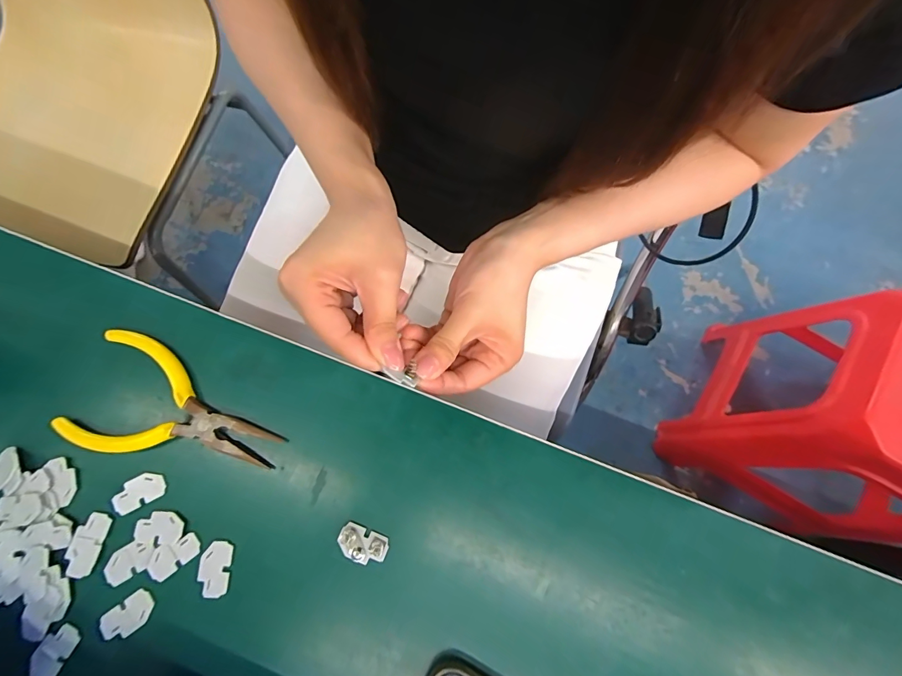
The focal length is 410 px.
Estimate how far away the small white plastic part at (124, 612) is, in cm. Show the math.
Opposite edges: (101, 635), (153, 598)
Actual span ~ 3.3 cm
Span in the image = sqrt((153 - 101)**2 + (635 - 598)**2) = 64 px
Depth = focal length * actual span / span in the image = 410 * 3.3 / 64 = 21.1 cm
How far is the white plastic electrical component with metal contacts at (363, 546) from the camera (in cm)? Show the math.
Opposite edges: (338, 535), (385, 556)
Actual span ~ 2.8 cm
Span in the image = sqrt((385 - 338)**2 + (556 - 535)**2) = 51 px
Depth = focal length * actual span / span in the image = 410 * 2.8 / 51 = 22.5 cm
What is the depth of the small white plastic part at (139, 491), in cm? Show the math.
Opposite edges: (111, 506), (164, 478)
Actual span ~ 3.2 cm
Span in the image = sqrt((164 - 111)**2 + (506 - 478)**2) = 60 px
Depth = focal length * actual span / span in the image = 410 * 3.2 / 60 = 21.9 cm
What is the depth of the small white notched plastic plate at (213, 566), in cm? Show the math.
Opposite edges: (217, 540), (209, 598)
Actual span ~ 3.1 cm
Span in the image = sqrt((217 - 209)**2 + (598 - 540)**2) = 59 px
Depth = focal length * actual span / span in the image = 410 * 3.1 / 59 = 21.5 cm
